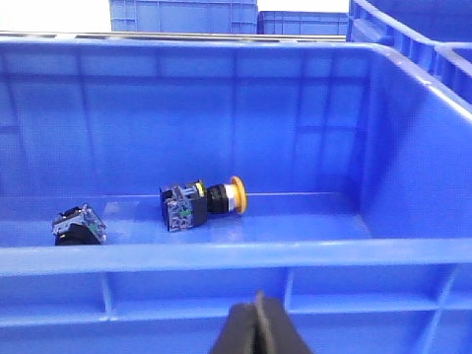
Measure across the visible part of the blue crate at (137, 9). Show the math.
Physical span ≈ 35.0 cm
Edge pixels: (111, 9), (257, 13)
Apparent span = √((257 - 111)² + (13 - 9)²) = 146 px
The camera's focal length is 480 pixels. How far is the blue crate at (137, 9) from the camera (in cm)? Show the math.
Depth = focal length · physical span / apparent span = 480 · 35.0 / 146 = 115.1 cm
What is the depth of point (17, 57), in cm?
41.4
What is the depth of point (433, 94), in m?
0.343
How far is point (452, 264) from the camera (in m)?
0.186
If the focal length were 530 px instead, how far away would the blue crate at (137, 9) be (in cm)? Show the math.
Depth = focal length · physical span / apparent span = 530 · 35.0 / 146 = 127.1 cm
